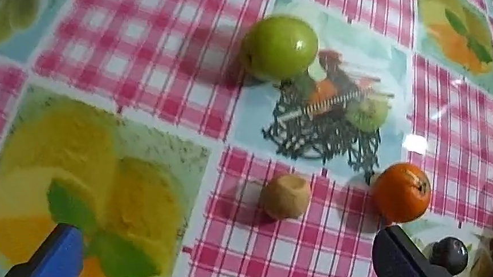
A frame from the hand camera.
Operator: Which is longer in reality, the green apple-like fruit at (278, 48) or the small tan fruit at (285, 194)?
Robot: The green apple-like fruit.
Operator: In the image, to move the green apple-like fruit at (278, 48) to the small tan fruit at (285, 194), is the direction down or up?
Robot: Down.
